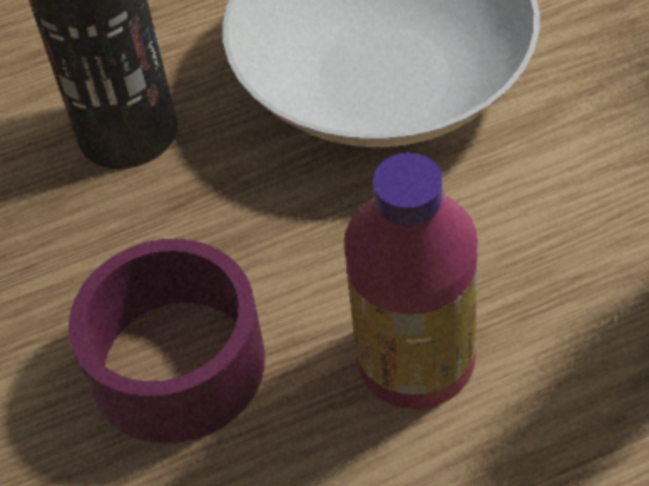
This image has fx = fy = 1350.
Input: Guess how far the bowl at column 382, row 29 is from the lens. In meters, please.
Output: approx. 0.833 m
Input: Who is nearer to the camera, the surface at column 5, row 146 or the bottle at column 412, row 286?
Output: the bottle at column 412, row 286
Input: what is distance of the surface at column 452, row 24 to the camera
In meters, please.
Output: approx. 0.823 m
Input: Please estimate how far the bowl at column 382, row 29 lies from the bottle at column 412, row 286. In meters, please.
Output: approx. 0.282 m
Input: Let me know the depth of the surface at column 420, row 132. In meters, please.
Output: approx. 0.719 m
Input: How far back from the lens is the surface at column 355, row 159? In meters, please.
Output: approx. 0.778 m
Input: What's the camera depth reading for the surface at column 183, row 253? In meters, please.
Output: approx. 0.690 m
